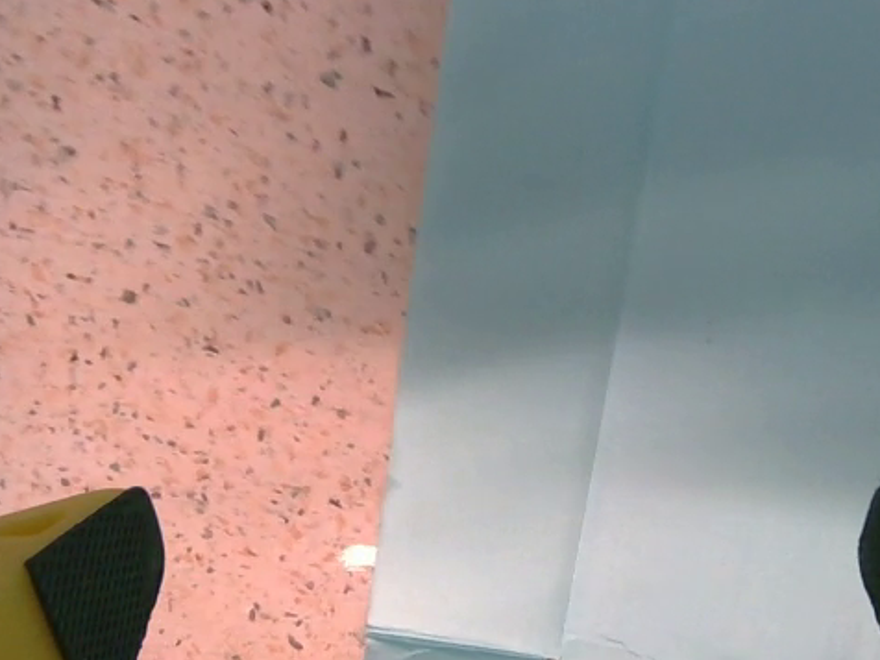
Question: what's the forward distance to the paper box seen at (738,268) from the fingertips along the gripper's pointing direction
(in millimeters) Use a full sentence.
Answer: Depth-wise, along the approach, the paper box seen at (738,268) lies in front of the fingers by 46mm.

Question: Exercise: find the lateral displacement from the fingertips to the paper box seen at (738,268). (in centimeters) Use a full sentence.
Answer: The lateral offset of the paper box seen at (738,268) from the gripper fingertips is 4.0cm right.

